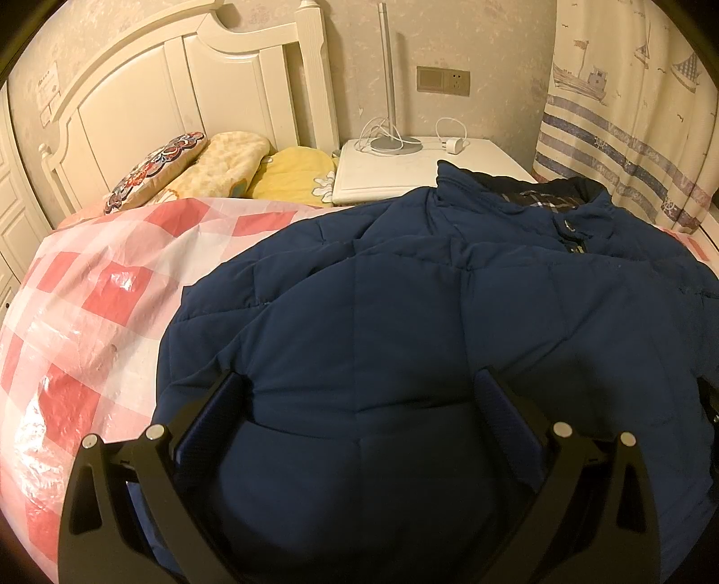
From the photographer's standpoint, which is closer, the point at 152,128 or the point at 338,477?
the point at 338,477

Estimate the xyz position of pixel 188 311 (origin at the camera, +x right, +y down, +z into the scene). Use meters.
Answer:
(-0.081, 0.008, 0.115)

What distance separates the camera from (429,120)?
2.386ft

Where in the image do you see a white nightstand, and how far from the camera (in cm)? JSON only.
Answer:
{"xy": [404, 170], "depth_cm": 58.9}

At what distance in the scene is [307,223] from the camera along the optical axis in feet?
0.611

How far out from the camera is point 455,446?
0.087 m

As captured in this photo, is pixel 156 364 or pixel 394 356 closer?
pixel 394 356

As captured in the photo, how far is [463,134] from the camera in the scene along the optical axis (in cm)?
75.0

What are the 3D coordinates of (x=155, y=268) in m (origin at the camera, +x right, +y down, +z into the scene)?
(-0.164, -0.022, 0.180)

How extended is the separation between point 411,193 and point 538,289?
0.416ft

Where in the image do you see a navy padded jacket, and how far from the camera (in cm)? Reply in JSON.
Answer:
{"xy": [404, 314], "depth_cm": 10.6}

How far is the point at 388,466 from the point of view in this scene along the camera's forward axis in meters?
0.083

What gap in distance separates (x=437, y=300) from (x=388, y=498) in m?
0.079

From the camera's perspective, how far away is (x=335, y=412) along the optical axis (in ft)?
0.305

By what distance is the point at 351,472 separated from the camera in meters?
0.081

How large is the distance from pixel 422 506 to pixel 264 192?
0.661 meters

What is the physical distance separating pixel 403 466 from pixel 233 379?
7.1 centimetres

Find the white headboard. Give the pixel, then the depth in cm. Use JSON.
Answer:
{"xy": [179, 90], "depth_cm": 56.3}

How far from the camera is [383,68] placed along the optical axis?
23.74 inches

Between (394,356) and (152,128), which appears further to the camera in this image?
(152,128)
